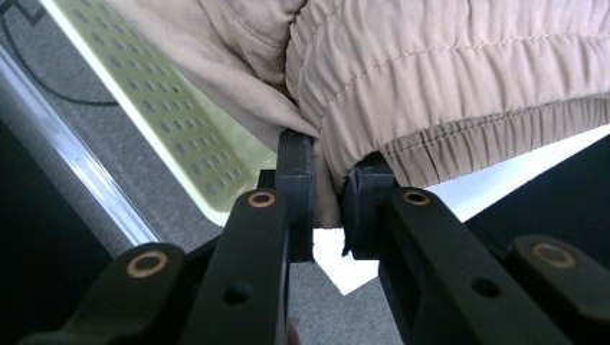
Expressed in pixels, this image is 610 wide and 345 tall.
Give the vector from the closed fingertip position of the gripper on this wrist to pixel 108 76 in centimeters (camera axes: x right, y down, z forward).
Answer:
(-11.1, -4.7, 6.0)

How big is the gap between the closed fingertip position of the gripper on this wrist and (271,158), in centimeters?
14.7

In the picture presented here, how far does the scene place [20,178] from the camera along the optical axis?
0.851 m

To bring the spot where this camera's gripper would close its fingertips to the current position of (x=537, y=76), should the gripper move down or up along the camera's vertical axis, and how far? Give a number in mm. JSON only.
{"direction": "up", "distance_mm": 22}

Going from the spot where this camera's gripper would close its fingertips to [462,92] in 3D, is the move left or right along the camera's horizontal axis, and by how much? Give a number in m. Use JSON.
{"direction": "right", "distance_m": 0.038}

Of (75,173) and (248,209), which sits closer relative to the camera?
(248,209)

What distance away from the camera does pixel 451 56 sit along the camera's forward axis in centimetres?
8.4

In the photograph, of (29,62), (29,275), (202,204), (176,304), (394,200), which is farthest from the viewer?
(29,62)

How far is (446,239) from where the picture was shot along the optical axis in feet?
0.211

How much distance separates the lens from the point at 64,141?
2.986 ft

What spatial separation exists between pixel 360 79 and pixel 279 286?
61mm

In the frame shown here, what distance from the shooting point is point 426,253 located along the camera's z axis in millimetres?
60

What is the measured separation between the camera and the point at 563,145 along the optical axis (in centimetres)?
23.8

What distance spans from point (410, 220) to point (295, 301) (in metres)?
1.020

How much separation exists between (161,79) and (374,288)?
939mm

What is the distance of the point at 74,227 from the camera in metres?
0.902

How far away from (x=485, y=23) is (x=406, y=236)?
0.062m

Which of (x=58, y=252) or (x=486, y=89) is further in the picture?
(x=58, y=252)

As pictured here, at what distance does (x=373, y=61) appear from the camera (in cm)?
8.7

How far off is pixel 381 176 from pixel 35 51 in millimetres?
1160

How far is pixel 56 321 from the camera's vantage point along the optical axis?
74.0 centimetres

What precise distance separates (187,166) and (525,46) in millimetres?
165

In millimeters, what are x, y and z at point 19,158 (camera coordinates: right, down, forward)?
(-801, -39, 868)

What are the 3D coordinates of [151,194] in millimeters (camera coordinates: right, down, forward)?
(-467, 67, 947)

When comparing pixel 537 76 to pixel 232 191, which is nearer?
pixel 537 76

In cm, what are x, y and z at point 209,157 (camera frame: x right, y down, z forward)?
(-6.5, -1.1, 21.3)

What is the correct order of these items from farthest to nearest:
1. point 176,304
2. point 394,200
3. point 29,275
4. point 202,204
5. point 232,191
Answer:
point 29,275, point 232,191, point 202,204, point 394,200, point 176,304
